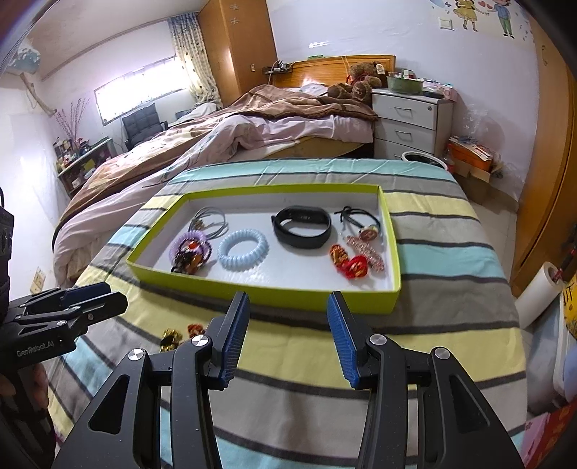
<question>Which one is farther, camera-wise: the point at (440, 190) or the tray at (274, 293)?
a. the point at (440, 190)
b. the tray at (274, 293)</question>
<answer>a</answer>
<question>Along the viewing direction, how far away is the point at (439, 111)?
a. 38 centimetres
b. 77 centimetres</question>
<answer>b</answer>
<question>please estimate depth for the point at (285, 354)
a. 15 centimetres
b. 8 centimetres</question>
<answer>a</answer>
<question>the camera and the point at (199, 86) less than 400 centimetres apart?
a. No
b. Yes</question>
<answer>b</answer>
